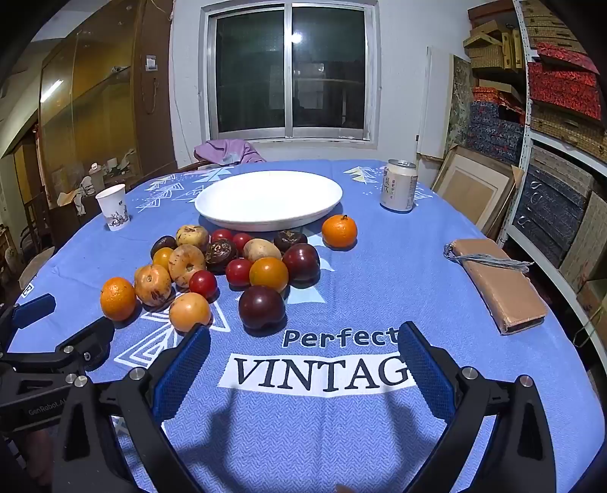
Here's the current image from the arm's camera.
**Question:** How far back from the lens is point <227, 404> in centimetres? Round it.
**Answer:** 13 cm

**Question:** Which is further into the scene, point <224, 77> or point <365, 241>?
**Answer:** point <224, 77>

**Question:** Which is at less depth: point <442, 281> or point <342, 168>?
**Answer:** point <442, 281>

